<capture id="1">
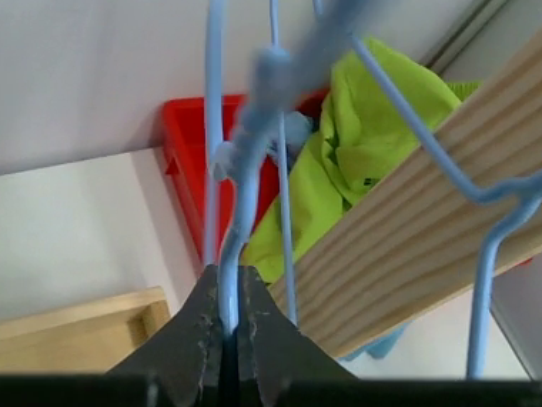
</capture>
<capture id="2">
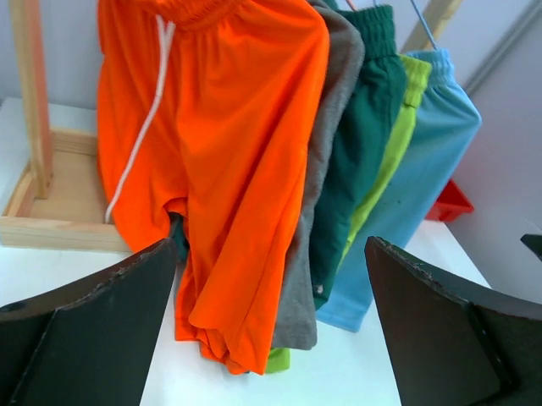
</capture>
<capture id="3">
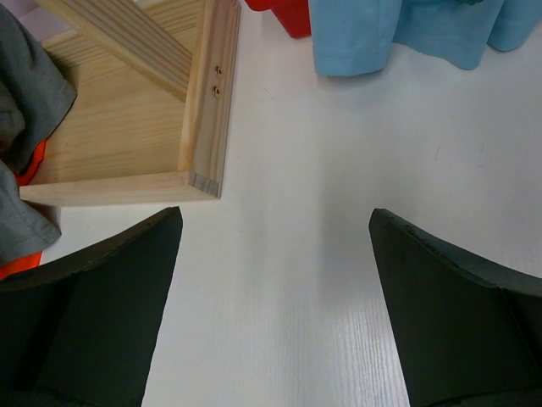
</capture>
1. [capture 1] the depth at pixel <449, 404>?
Approximately 0.034 m.
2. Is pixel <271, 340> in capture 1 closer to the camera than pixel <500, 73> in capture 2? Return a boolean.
True
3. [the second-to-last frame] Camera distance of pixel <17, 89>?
Approximately 0.690 m.
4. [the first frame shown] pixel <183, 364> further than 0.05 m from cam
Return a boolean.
True
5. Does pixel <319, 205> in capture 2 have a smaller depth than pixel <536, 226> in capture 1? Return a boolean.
False
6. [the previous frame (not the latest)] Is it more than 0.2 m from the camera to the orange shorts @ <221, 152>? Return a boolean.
True
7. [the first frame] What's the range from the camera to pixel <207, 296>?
Approximately 0.116 m.
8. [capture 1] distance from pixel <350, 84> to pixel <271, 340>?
Approximately 0.584 m.
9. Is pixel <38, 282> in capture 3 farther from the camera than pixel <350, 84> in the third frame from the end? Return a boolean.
False
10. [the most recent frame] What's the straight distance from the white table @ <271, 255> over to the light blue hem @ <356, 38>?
Approximately 0.182 m.
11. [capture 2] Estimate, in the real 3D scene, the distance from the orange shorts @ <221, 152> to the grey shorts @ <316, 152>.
Approximately 0.101 m.
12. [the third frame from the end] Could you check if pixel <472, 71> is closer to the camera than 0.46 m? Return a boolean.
False
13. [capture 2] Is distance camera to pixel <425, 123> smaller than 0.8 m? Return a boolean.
True
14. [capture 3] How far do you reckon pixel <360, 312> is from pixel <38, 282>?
Approximately 0.224 m.
